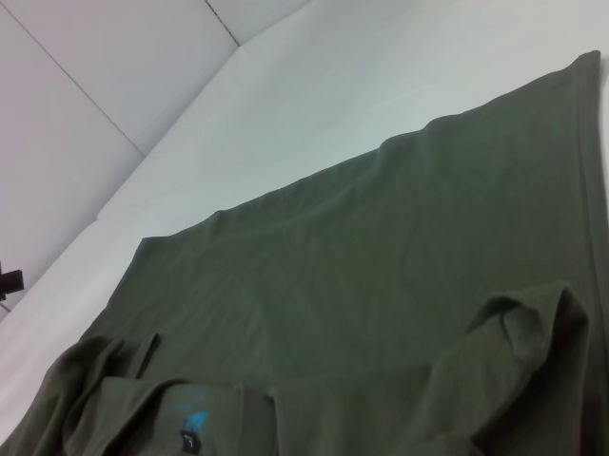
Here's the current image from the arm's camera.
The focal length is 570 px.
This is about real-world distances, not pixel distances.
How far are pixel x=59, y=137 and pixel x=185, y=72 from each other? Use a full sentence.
Going straight from pixel x=59, y=137 to pixel x=185, y=72 covers 324 millimeters.

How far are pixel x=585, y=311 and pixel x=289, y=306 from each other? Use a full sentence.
Going straight from pixel x=585, y=311 to pixel x=289, y=306 covers 203 millimeters.

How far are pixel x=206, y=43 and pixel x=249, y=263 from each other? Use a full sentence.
Going straight from pixel x=206, y=43 to pixel x=249, y=263 covers 921 millimeters.

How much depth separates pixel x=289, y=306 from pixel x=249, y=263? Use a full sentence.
Relative to the camera, pixel x=249, y=263 is deeper than pixel x=289, y=306 by 89 millimeters.

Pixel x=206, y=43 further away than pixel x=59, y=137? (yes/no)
Yes.

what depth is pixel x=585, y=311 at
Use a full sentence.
Pixel x=585, y=311 lies at roughly 268 millimeters from the camera.

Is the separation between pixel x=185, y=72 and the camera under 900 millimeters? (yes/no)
No.

